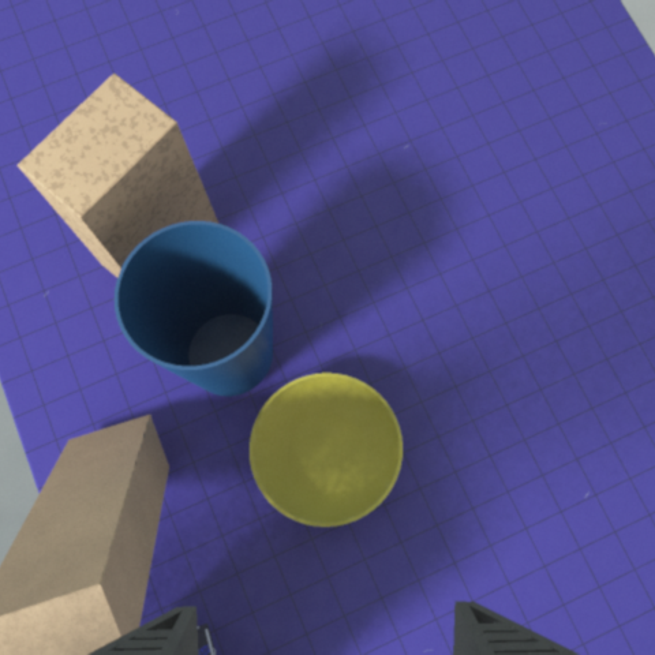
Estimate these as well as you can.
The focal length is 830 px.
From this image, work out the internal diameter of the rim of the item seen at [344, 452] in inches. 4
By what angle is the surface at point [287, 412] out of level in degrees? 42
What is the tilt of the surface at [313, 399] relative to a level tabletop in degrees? 41
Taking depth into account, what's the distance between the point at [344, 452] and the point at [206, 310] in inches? 5
